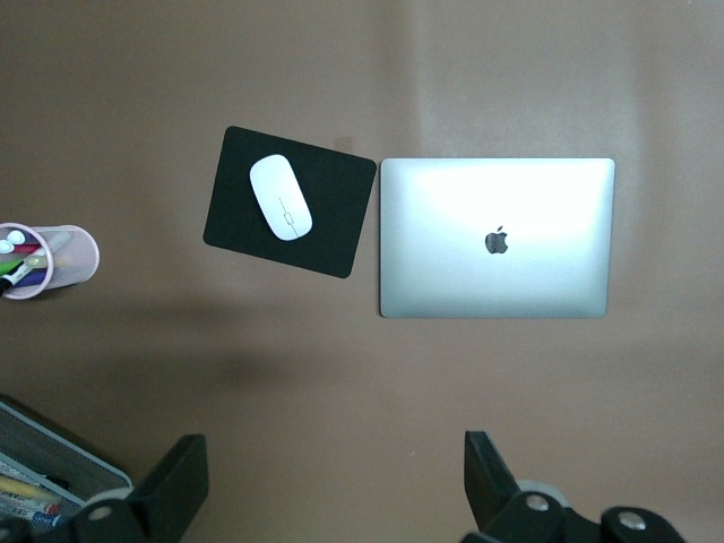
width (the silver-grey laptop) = 21 cm.
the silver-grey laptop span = 30 cm.
